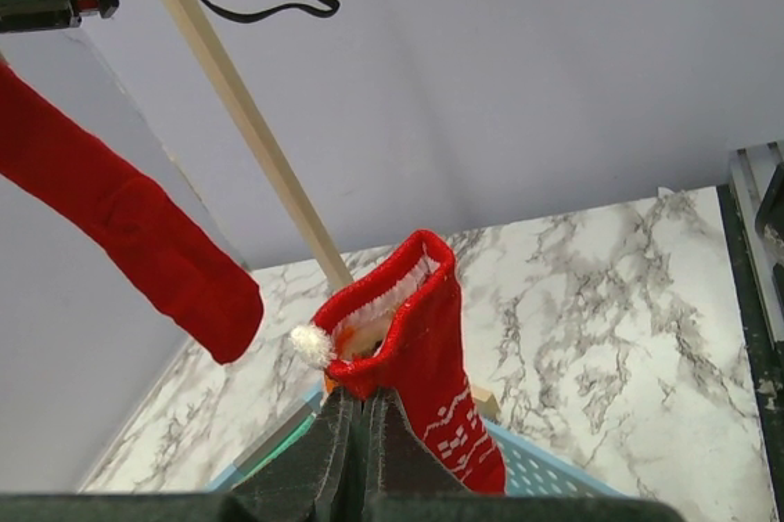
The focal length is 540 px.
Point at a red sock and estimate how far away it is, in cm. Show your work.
Position in the image: (14, 130)
Opposite edges: (72, 221), (123, 161)
Apparent size = sqrt((123 - 72)^2 + (221 - 161)^2) = 79 px
Actual size ≈ 4.1 cm
Distance from the camera = focal length * actual size / apparent size = 540 * 4.1 / 79 = 28.0 cm
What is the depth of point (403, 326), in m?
0.146
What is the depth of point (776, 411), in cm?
39.4
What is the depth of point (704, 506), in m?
0.364
